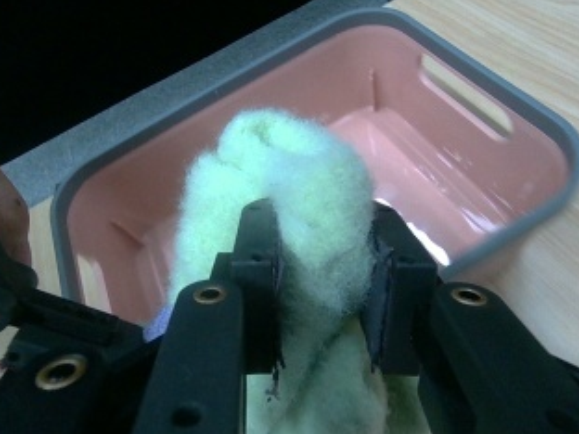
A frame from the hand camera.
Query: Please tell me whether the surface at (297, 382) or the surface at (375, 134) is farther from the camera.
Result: the surface at (375, 134)
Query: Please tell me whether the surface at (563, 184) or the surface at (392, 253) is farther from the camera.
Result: the surface at (563, 184)
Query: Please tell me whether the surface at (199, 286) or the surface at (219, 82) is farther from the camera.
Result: the surface at (219, 82)
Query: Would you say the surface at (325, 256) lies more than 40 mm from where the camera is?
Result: yes
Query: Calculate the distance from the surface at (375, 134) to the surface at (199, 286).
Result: about 285 mm
